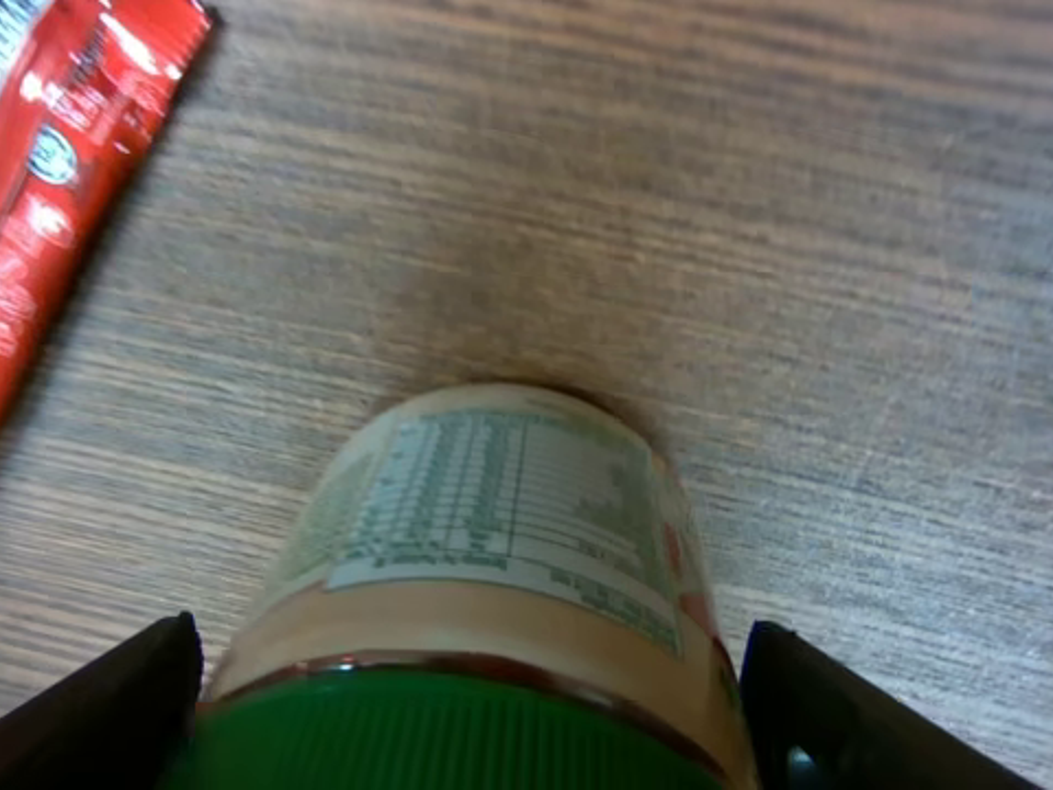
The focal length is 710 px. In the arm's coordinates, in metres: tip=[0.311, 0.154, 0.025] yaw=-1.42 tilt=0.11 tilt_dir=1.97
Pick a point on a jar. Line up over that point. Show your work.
Jar: pixel (488, 527)
Spot straight below the gripper: (491, 497)
Offset right in the image ≈ 0.003 m
Offset up in the image ≈ 0.025 m, ignoring height (the point only appears below the landing spot because of the viewpoint)
Image right, in the arm's axes = (cos(yaw), sin(yaw)) = (cos(-1.42), sin(-1.42)) = (0.150, -0.989)
Image up, in the arm's axes = (-sin(yaw), cos(yaw)) = (0.989, 0.150)
Move = offset right × image right + offset up × image up = 0.003 × (0.150, -0.989) + 0.025 × (0.989, 0.150) = (0.025, 0.001) m
New position = tip + move = (0.311, 0.154) + (0.025, 0.001) = (0.336, 0.155) m
Distance to move = √(0.025² + 0.001²) = 0.025 m
Lined up to begin with (within 0.02 m)? 0.025 ≥ 0.02, so no
